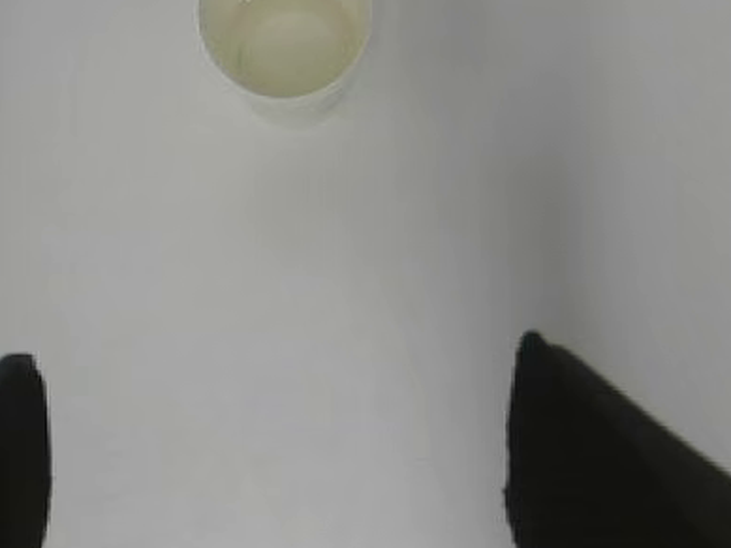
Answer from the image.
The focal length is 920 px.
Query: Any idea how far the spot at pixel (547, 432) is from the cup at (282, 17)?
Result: roughly 36.5 cm
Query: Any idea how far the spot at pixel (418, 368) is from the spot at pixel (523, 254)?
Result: roughly 7.3 cm
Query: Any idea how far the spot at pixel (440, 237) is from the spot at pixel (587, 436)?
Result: roughly 33.5 cm
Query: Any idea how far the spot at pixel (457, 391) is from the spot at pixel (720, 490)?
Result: roughly 34.4 cm
